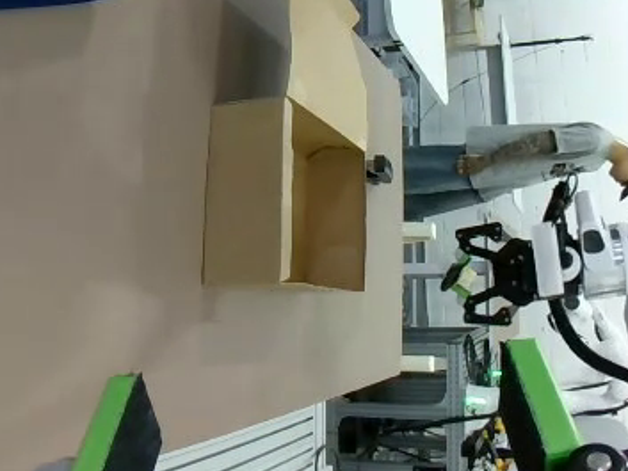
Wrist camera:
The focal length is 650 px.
how much farther is the box at (248, 194) compared to pixel (43, 311)
(A) 37.7 centimetres (B) 18.3 centimetres
(B)
Less than 200 centimetres between the lens and pixel (490, 13)?
(A) Yes (B) No
(B)
What's the range from the camera to pixel (80, 0)?
(A) 27.6 centimetres (B) 42.0 centimetres
(B)
From the camera's point of view, how much farther is pixel (370, 448) than pixel (52, 443)?
(A) 241.9 centimetres (B) 517.6 centimetres (C) 353.8 centimetres (D) 757.2 centimetres
(A)
